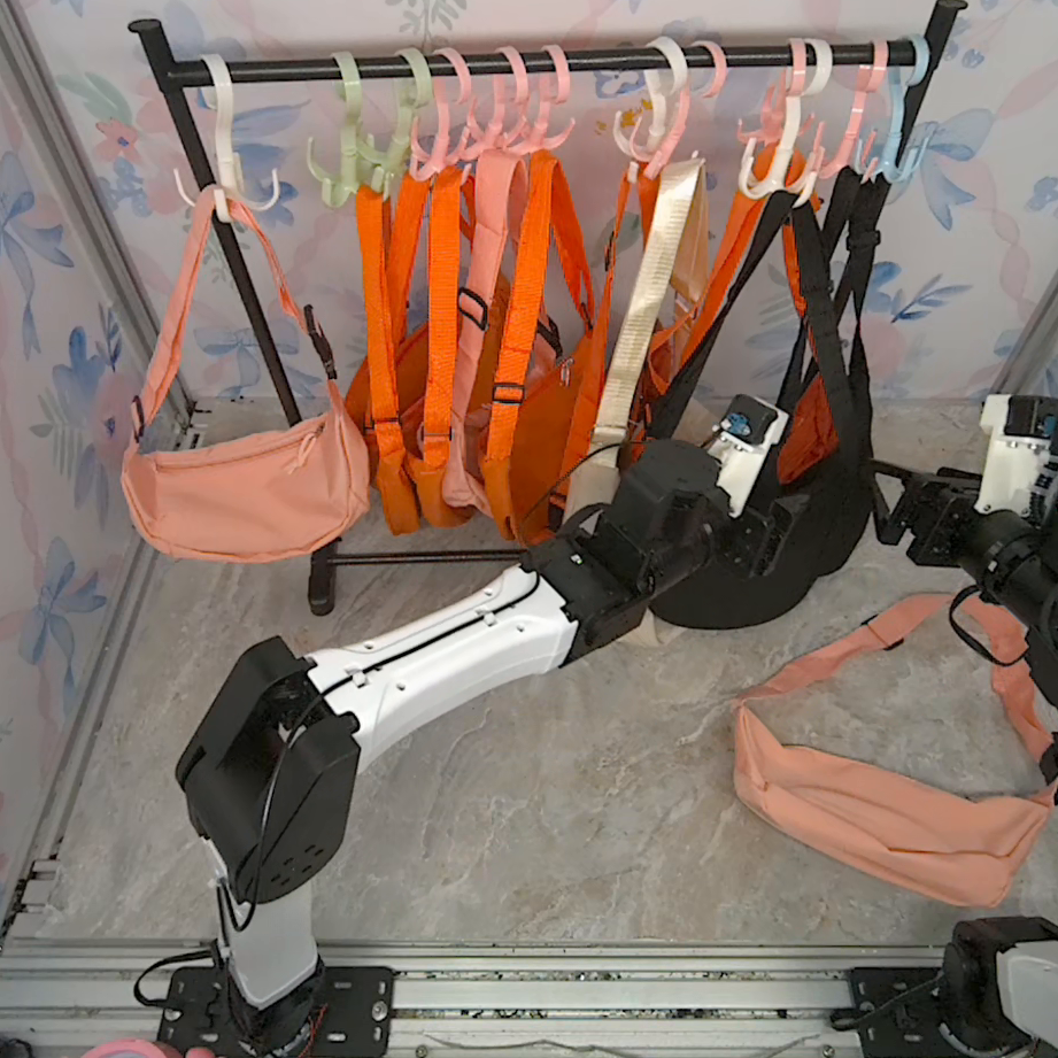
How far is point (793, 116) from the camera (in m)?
0.717
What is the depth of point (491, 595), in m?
0.571
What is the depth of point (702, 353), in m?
0.819
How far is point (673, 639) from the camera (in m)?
0.984
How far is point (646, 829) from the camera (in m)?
0.864
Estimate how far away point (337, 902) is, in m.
0.818
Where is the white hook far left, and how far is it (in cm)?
(231, 187), 73.2 cm
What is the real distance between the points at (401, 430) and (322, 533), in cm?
16.1
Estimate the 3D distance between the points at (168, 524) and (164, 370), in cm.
18.3
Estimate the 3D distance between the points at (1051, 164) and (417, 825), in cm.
101.8
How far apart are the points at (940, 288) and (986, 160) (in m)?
0.180
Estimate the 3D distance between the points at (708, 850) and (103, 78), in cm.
101.5
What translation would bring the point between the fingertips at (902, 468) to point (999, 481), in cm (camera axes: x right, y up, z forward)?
3.2, -1.3, -10.1
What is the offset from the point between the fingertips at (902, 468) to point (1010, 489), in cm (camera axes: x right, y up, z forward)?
4.0, -2.0, -10.0
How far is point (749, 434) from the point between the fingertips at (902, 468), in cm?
18.2
